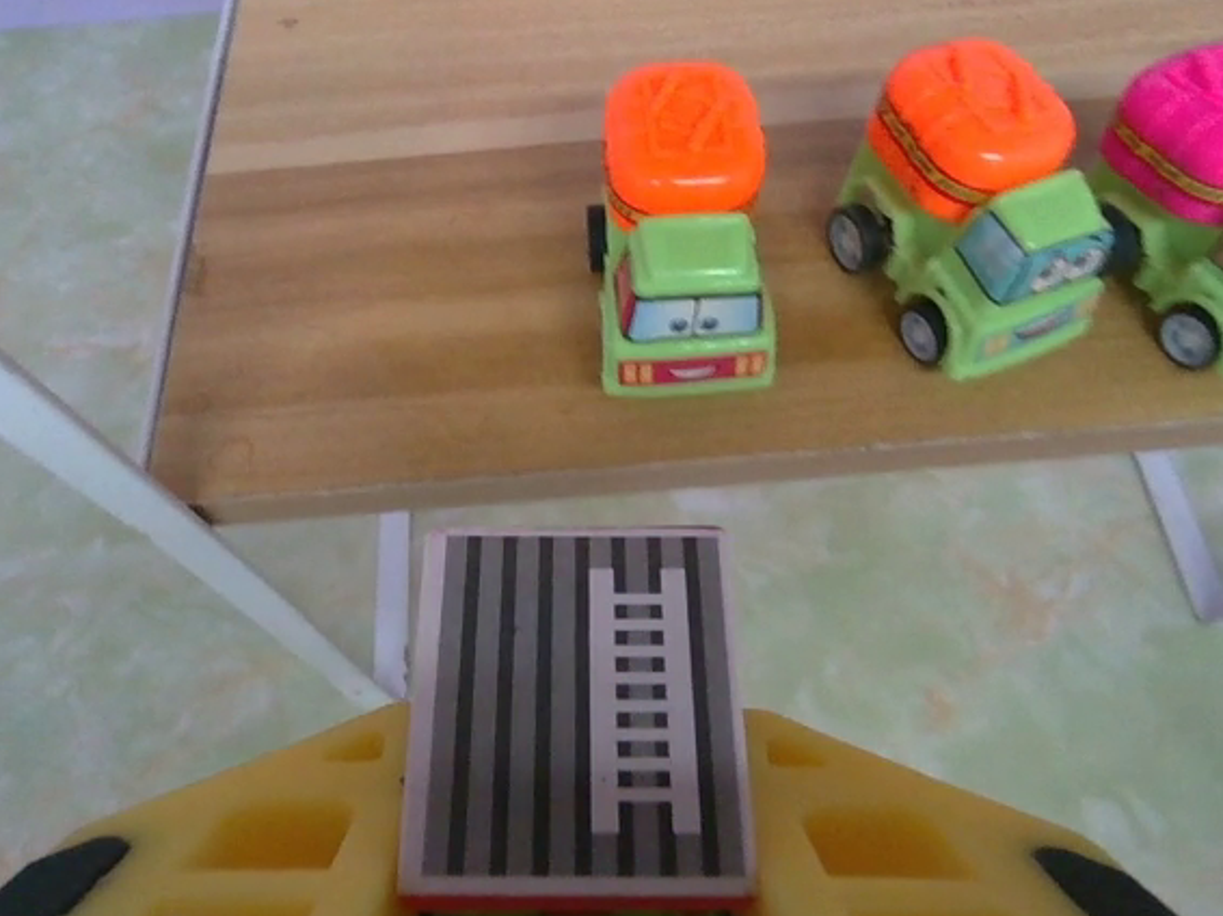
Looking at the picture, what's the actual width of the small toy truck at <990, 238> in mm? approx. 43mm
